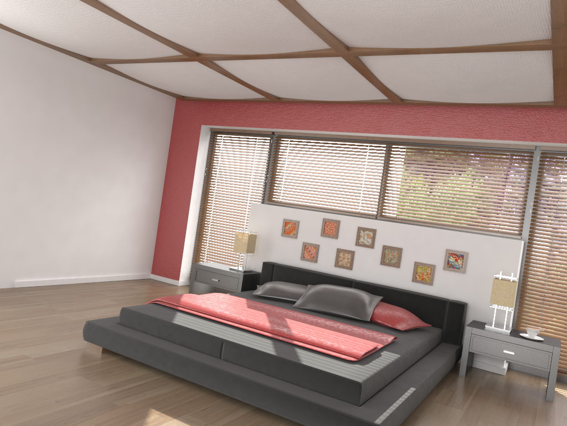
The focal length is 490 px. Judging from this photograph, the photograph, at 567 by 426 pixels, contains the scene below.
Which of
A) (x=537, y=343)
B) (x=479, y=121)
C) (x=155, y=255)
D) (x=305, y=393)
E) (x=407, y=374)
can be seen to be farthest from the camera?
(x=155, y=255)

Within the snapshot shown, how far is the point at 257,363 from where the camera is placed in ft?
9.64

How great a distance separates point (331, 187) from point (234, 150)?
1.48 metres

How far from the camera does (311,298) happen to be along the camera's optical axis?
4418 mm

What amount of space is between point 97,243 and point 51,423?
3.67 meters

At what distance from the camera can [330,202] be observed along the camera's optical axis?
5.58 meters

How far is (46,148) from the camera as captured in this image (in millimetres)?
5078

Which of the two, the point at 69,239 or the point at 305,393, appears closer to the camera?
the point at 305,393

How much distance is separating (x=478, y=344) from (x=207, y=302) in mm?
2259

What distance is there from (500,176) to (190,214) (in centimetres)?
372

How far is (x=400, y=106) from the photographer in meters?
5.08

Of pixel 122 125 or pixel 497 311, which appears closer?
pixel 497 311

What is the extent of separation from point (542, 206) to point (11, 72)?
514cm

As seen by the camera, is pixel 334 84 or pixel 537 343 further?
pixel 334 84

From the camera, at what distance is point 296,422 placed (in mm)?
2739

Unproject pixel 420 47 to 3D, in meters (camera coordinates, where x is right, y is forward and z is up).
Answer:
(0.91, 3.27, 1.10)

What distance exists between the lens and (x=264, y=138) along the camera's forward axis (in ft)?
20.0

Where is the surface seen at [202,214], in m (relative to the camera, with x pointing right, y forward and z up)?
(-1.07, 6.50, -0.02)

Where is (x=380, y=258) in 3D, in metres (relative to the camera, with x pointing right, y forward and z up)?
(0.98, 4.98, -0.46)

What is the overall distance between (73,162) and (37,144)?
1.50 feet

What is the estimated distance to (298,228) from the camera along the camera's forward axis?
546 cm

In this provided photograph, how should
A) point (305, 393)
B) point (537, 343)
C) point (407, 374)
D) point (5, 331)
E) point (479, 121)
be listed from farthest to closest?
point (479, 121), point (537, 343), point (5, 331), point (407, 374), point (305, 393)

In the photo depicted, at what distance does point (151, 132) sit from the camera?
6.31 m
